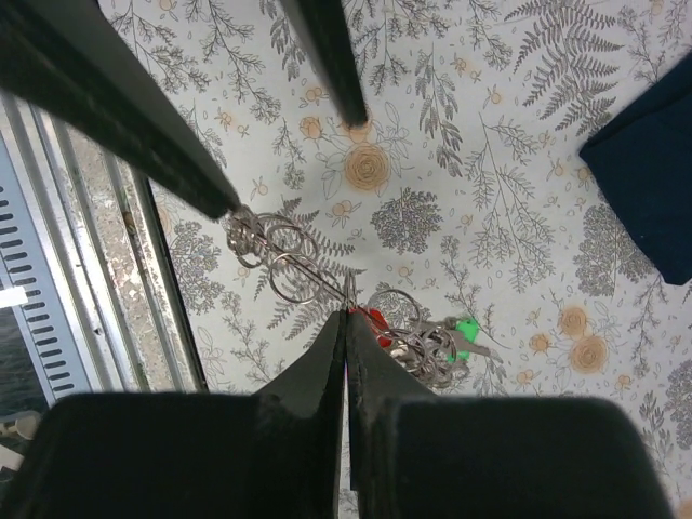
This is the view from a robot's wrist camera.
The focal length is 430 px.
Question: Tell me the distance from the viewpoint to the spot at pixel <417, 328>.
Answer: 39.4 centimetres

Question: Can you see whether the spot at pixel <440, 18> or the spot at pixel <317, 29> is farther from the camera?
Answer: the spot at pixel <440, 18>

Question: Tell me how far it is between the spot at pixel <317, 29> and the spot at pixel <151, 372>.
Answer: 37.4 centimetres

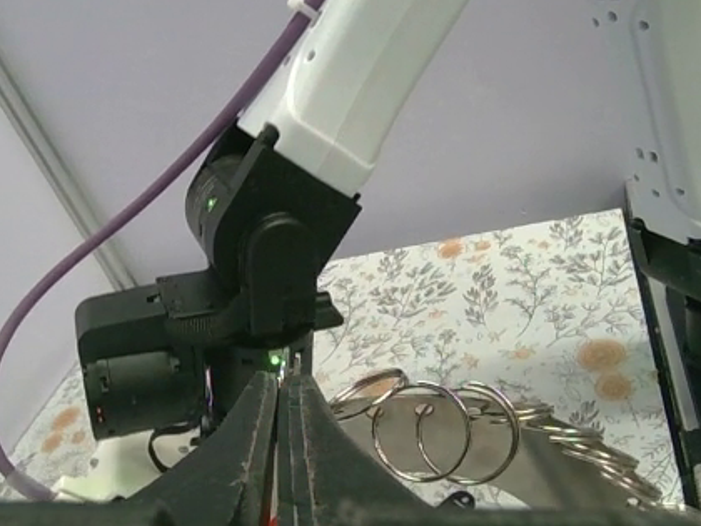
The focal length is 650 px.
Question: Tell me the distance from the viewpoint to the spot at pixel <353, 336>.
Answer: 71.3 centimetres

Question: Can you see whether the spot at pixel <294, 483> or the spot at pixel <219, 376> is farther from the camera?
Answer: the spot at pixel <219, 376>

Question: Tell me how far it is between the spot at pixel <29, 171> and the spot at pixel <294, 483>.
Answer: 93.5 centimetres

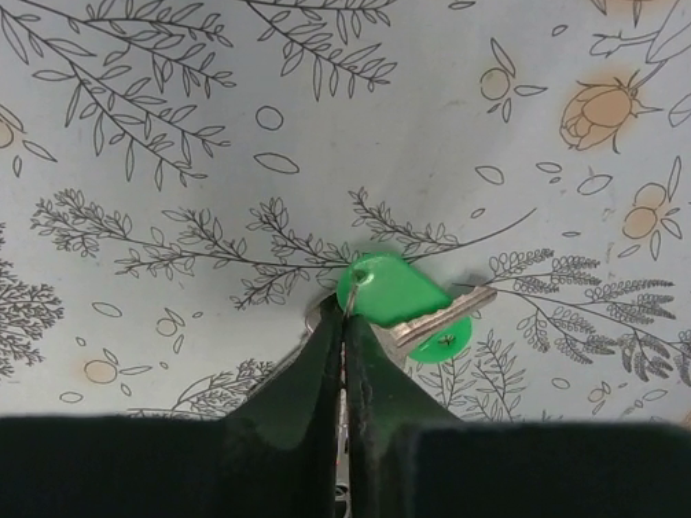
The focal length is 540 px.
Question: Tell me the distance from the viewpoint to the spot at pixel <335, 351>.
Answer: 11.3 centimetres

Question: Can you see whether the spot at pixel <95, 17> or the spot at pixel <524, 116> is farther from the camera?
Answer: the spot at pixel <524, 116>

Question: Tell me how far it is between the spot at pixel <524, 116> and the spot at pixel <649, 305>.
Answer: 8.2 centimetres

